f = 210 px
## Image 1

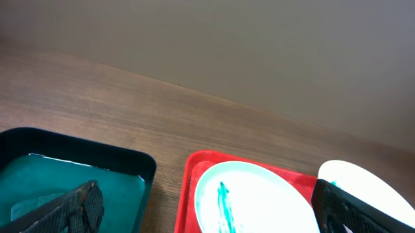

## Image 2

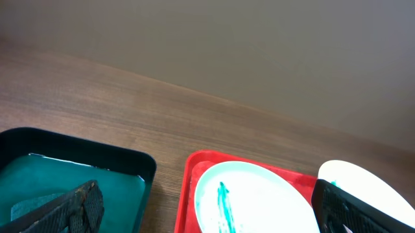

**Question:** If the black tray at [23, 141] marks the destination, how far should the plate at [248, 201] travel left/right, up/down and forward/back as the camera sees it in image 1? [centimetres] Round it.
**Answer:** Left 30 cm, then up 10 cm, then back 5 cm

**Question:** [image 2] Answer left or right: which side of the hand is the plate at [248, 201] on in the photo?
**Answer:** Right

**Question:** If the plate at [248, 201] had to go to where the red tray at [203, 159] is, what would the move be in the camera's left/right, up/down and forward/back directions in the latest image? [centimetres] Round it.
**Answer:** Left 7 cm, then up 6 cm, then forward 5 cm

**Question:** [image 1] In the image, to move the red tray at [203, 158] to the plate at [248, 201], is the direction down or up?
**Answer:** Down

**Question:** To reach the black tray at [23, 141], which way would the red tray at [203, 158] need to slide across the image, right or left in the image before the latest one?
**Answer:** Left

